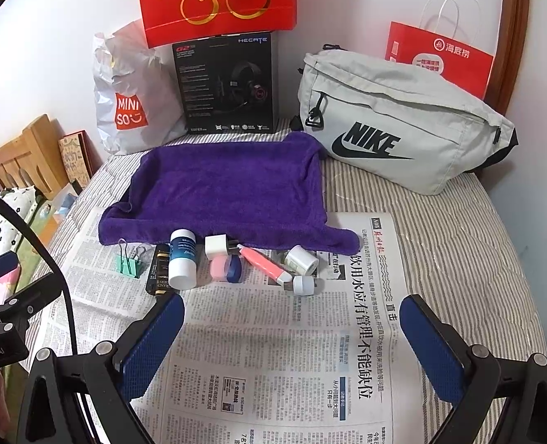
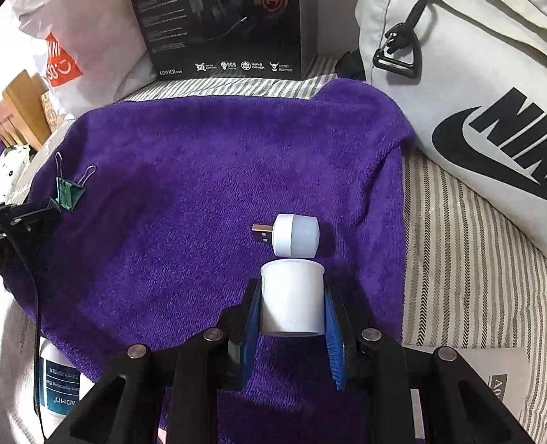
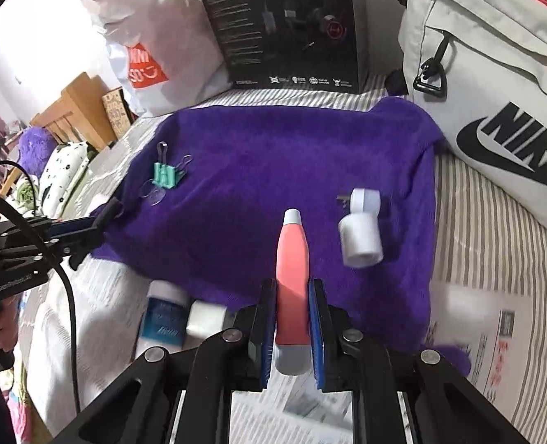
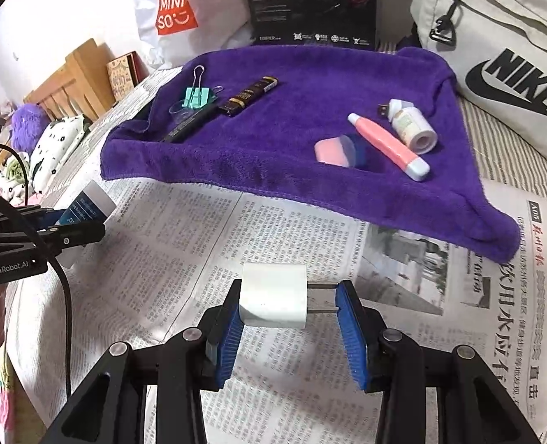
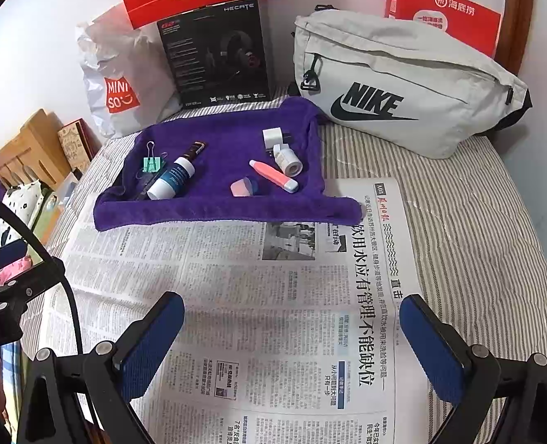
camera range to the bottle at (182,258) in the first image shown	11.7 inches
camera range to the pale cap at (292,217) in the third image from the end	5.4 inches
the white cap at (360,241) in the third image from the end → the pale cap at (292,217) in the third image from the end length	2.2 inches
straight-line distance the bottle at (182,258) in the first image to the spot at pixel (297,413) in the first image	8.7 inches
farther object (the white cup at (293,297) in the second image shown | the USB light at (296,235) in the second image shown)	The USB light
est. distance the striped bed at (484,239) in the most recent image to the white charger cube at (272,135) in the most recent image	13.7 inches
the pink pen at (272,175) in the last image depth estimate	13.5 inches
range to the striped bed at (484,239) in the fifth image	10.0 inches
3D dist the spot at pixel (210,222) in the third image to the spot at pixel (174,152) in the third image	5.6 inches
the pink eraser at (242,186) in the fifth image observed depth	12.9 inches
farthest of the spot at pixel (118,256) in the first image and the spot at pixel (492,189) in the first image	The spot at pixel (492,189) in the first image
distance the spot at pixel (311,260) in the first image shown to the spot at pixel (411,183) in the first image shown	9.6 inches
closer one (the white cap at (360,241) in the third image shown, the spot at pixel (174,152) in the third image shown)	The white cap at (360,241) in the third image shown
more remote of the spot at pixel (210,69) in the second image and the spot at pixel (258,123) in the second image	The spot at pixel (210,69) in the second image
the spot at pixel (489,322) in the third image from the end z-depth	4.9 inches
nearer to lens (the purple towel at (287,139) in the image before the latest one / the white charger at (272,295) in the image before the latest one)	The white charger
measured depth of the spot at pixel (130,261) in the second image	6.0 inches
